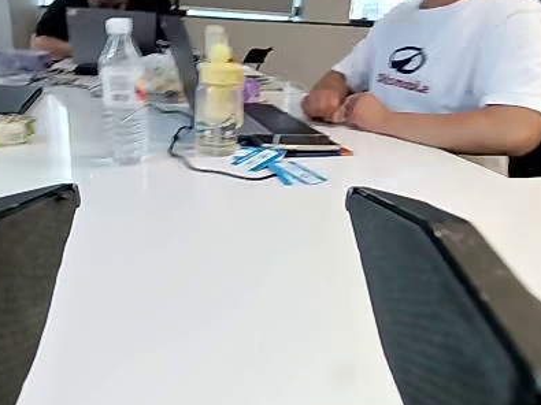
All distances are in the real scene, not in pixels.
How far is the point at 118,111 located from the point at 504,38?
784 millimetres

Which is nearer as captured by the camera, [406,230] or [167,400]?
[406,230]

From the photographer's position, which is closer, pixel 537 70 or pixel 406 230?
pixel 406 230

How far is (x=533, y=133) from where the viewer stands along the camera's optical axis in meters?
0.819

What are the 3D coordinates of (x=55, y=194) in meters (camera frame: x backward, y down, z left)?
(-0.085, -0.002, 0.046)

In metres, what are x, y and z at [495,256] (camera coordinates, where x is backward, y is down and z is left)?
(-0.068, 0.008, -0.034)

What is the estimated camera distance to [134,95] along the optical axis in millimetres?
591

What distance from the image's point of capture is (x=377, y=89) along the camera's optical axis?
1.149 meters

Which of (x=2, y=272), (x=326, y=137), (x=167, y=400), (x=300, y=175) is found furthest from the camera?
(x=326, y=137)

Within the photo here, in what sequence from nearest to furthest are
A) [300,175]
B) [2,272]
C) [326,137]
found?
[2,272], [300,175], [326,137]

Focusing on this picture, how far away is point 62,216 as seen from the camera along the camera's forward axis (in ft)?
0.287

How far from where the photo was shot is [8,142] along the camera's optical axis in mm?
644

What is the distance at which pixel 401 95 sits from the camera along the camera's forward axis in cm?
107.9

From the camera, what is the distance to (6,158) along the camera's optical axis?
599 millimetres

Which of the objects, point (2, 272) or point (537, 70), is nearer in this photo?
point (2, 272)

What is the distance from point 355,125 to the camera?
998mm

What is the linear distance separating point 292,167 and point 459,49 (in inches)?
21.11

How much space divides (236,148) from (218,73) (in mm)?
137

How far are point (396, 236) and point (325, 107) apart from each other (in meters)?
0.934

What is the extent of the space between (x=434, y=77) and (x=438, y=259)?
3.421 feet

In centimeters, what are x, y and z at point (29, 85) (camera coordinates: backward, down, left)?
(-107.3, -32.5, 66.9)

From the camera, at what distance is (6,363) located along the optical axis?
0.067 meters
